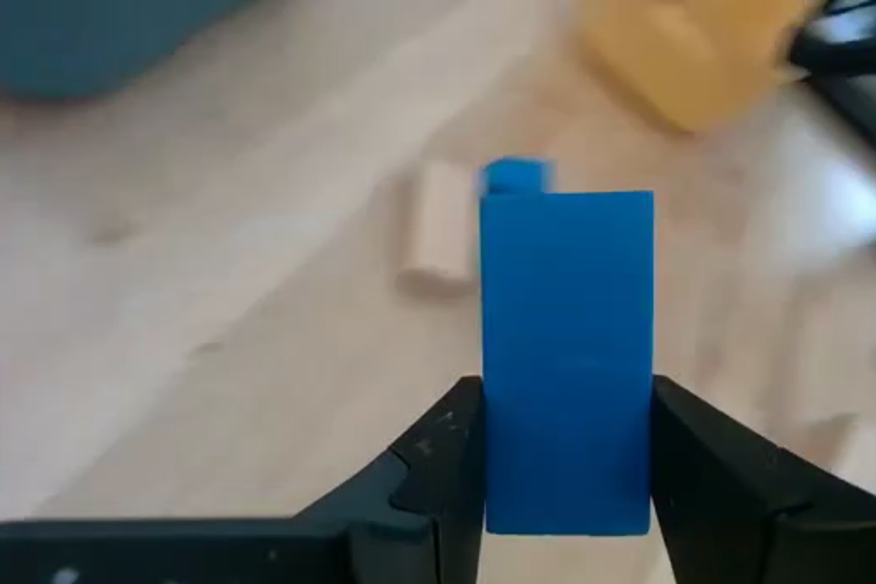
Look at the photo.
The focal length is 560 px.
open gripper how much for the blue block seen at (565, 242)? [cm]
2.8 centimeters
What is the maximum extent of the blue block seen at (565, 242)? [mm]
56 millimeters
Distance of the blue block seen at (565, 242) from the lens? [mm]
91 millimeters
